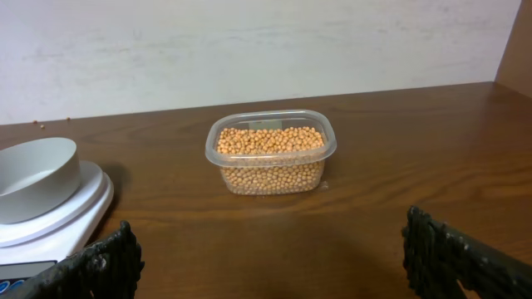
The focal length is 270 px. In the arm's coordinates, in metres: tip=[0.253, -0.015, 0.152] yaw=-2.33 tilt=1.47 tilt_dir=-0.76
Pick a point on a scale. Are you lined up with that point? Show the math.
Scale: pixel (43, 239)
Where the gripper would land if it went straight down: below the picture
Gap right in the picture ≈ -0.244 m
Gap up in the picture ≈ 0.132 m
Picture right, in the arm's axes = (cos(yaw), sin(yaw)) = (cos(-2.33), sin(-2.33)) = (-0.688, -0.725)
Picture up, in the arm's axes = (-sin(yaw), cos(yaw)) = (0.725, -0.688)
Move = gap right × picture right + gap up × picture up = -0.244 × (-0.688, -0.725) + 0.132 × (0.725, -0.688) = (0.264, 0.086) m
New position = tip + move = (0.253, -0.015) + (0.264, 0.086) = (0.517, 0.071) m
Distance to move = √(0.264² + 0.086²) = 0.278 m
Lined up (within 0.02 m)? 0.278 ≥ 0.02, so no
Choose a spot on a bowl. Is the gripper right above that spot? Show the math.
Bowl: pixel (39, 162)
Where the gripper would land if it went straight down: below the picture
Gap right in the picture ≈ -0.304 m
Gap up in the picture ≈ 0.231 m
Picture right, in the arm's axes = (cos(yaw), sin(yaw)) = (cos(-2.33), sin(-2.33)) = (-0.688, -0.725)
Picture up, in the arm's axes = (-sin(yaw), cos(yaw)) = (0.725, -0.688)
Move = gap right × picture right + gap up × picture up = -0.304 × (-0.688, -0.725) + 0.231 × (0.725, -0.688) = (0.377, 0.061) m
New position = tip + move = (0.253, -0.015) + (0.377, 0.061) = (0.630, 0.046) m
Distance to move = √(0.377² + 0.061²) = 0.382 m
Lined up (within 0.02 m)? 0.382 ≥ 0.02, so no
